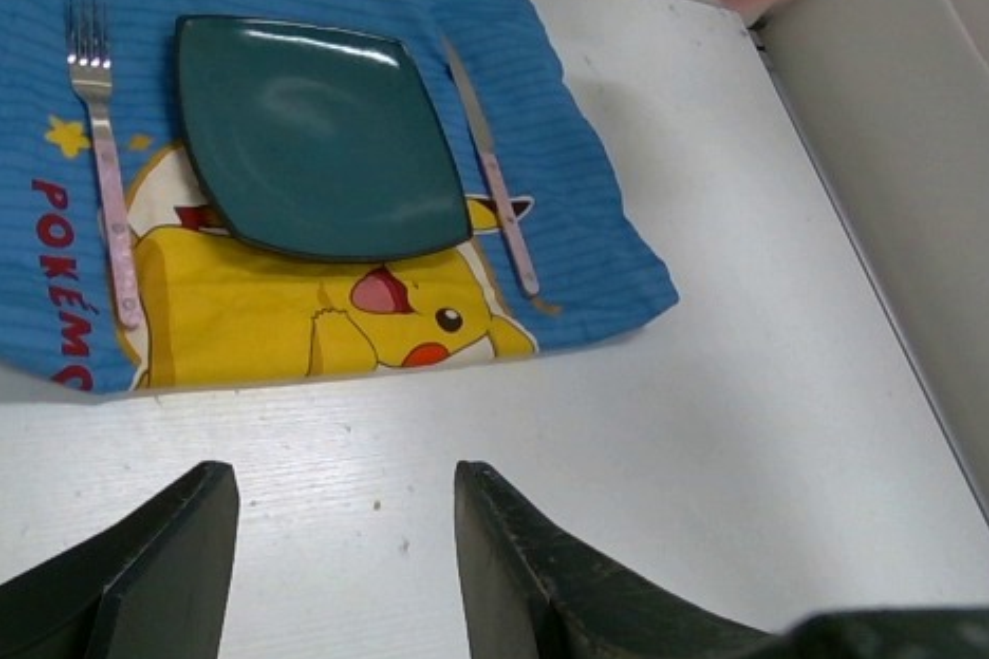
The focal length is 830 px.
The remaining forward travel before the fingers are even with the fork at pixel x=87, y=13 is 39.6cm.
The distance from the camera to the dark green square plate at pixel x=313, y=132 is 51.9cm.
The fork lies to the gripper's left.
